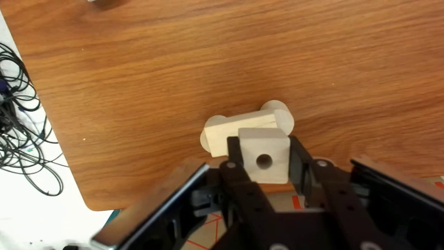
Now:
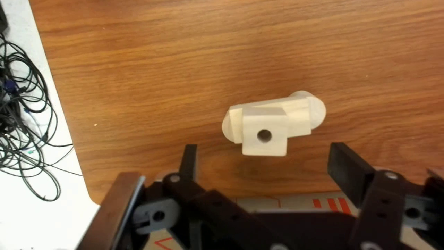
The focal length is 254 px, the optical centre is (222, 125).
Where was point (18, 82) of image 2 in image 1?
[9, 82]
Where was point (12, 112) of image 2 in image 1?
[7, 112]
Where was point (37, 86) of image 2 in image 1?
[29, 85]
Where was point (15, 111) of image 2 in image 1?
[9, 110]
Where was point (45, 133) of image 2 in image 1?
[42, 130]
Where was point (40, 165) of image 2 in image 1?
[40, 162]
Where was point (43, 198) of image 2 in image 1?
[47, 193]
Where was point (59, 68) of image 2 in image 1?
[44, 88]
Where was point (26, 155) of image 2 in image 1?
[26, 152]
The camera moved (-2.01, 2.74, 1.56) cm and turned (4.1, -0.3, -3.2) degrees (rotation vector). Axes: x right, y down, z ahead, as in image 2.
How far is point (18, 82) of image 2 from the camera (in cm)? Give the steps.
Match in image 1: (9, 82)
Lens distortion: small
Without the rotation = (9, 82) rotated by (-4.1, 0.3, 3.2) degrees = (16, 89)
Shift in y = 89 - 82 = 7 px, too small to triangulate
Estimated depth: about 106.8 cm
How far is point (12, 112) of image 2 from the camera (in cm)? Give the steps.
Match in image 1: (7, 112)
Lens distortion: small
Without the rotation = (7, 112) rotated by (-4.1, 0.3, 3.2) degrees = (10, 118)
Shift in y = 118 - 112 = 6 px, too small to triangulate
Estimated depth: about 104.1 cm
